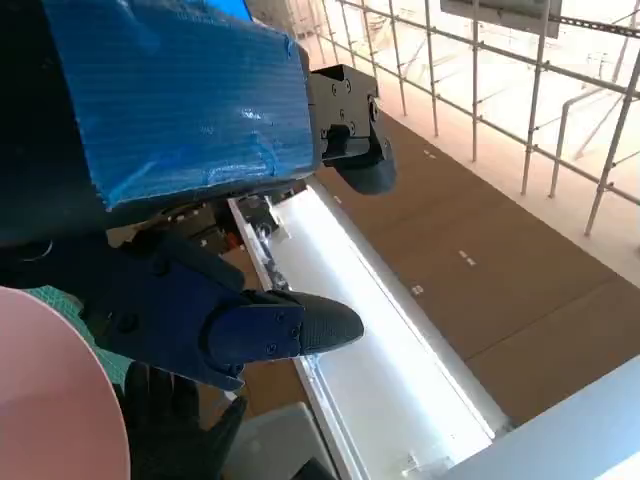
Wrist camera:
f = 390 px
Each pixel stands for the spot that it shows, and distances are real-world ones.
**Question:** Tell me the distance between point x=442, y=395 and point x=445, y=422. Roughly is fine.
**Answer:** 12 centimeters

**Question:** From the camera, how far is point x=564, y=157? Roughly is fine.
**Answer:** 252 centimeters

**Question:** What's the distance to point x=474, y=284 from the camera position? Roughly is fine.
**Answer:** 193 centimeters

